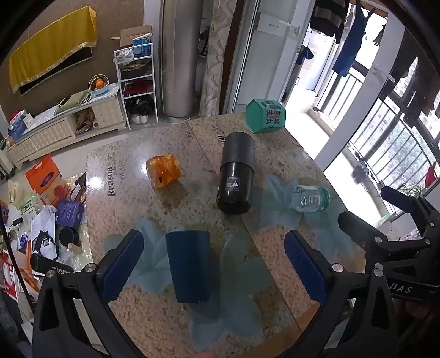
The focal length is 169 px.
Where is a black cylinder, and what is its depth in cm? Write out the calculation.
Location: (235, 172)
Endpoints: (219, 171), (254, 174)
Size in the image = sqrt((254 - 219)**2 + (174 - 171)**2) = 35 px
Actual size ~ 7.2 cm
Distance from the camera = focal length * actual size / size in the image = 169 * 7.2 / 35 = 34.8 cm
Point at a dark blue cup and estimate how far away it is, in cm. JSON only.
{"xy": [189, 266], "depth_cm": 22.7}
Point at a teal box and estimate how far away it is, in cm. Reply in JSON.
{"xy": [265, 115], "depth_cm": 43.6}
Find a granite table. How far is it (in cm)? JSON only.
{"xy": [171, 325], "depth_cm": 21.2}
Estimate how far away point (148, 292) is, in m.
0.24
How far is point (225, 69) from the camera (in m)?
1.29
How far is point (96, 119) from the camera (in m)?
1.31
